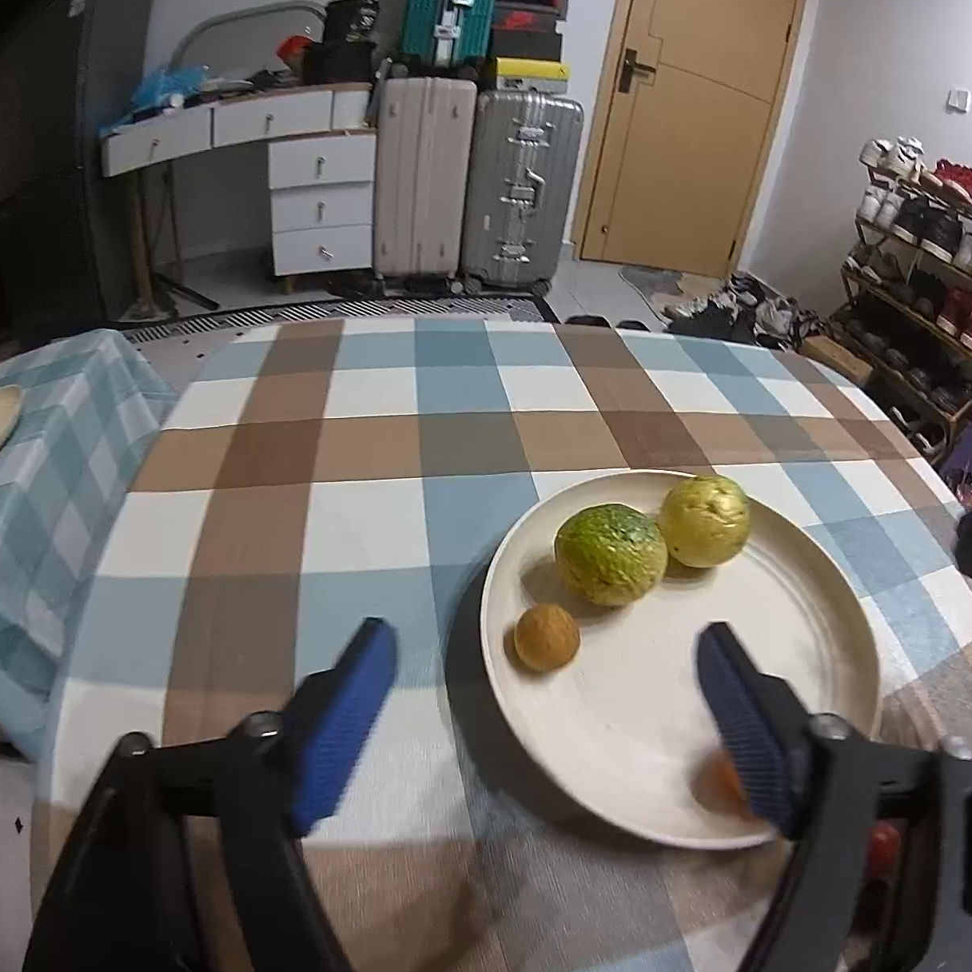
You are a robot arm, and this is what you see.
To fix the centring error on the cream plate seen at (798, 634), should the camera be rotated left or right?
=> right
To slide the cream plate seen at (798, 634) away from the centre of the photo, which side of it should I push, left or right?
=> left
